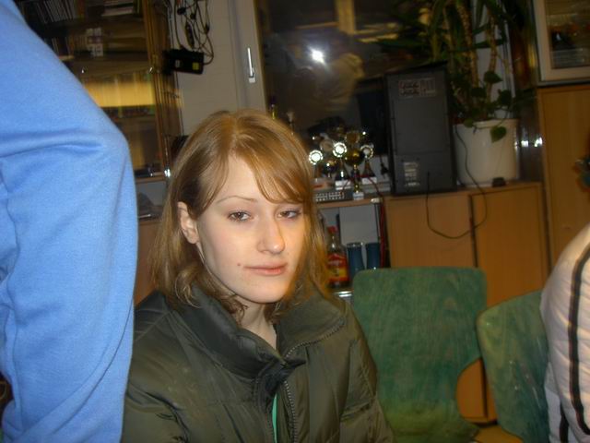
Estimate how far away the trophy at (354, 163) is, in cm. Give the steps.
Edge pixels: (354, 148), (354, 198)
Real size ≈ 20.5 cm
Size in pixels = 198 − 148 = 50 px
Focal length ≈ 660 px
Distance = focal length × real size / size in pixels = 660 × 20.5 / 50 = 270.6 cm
